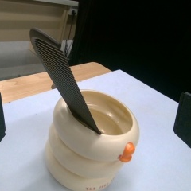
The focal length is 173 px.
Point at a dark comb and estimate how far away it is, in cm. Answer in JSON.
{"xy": [63, 79], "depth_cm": 13.1}
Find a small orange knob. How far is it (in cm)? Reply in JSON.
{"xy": [127, 152], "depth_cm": 17.1}
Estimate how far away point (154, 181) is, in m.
0.259
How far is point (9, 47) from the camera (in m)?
2.197
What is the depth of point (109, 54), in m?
1.367
